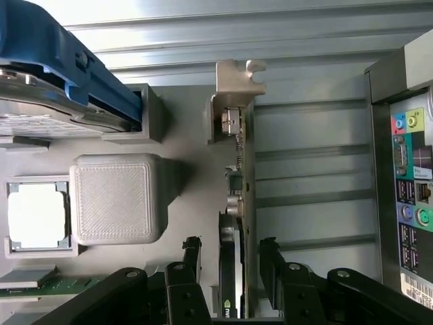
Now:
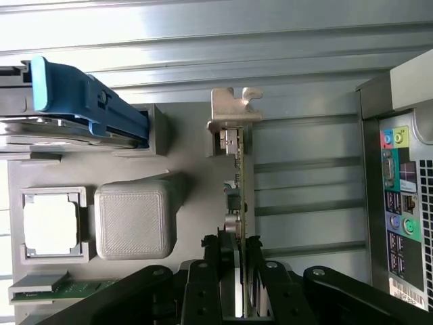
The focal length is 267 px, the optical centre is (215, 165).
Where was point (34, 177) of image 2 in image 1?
[20, 165]
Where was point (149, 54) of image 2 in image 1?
[144, 35]
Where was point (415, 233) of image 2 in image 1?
[430, 224]
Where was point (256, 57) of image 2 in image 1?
[258, 38]
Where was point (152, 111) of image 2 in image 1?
[145, 91]
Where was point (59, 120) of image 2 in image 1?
[27, 76]
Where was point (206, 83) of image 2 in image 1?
[205, 66]
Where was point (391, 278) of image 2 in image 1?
[403, 274]
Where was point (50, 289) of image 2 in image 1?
[36, 285]
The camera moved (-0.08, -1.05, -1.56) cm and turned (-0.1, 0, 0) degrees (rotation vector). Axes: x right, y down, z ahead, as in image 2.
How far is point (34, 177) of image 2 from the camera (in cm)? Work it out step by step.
In image 1: (20, 165)
Lens distortion: small
Without the rotation = (20, 165) rotated by (0.1, 0, 0) degrees = (20, 165)
Shift in x = 20 - 34 = -14 px
Pixels from centre = 20 - 215 = -195 px
Depth = (focal length × move right - pixels from centre × move ahead) / shift = (267 × (-0.08) - (-195) × (-1.56)) / (-14) = (-21.36 - 304.2) / (-14) = -325.56 / (-14) = 23.3 cm
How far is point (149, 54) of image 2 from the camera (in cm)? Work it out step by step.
In image 1: (144, 35)
Lens distortion: small
Without the rotation = (144, 35) rotated by (0.1, 0, 0) degrees = (144, 34)
Shift in y = 34 - 54 = -20 px
Pixels from centre = 34 - 165 = -131 px
Depth = (focal length × move down - pixels from centre × move ahead) / shift = (267 × (-1.05) - (-131) × (-1.56)) / (-20) = (-280.35 - 204.36) / (-20) = -484.71 / (-20) = 24.2 cm
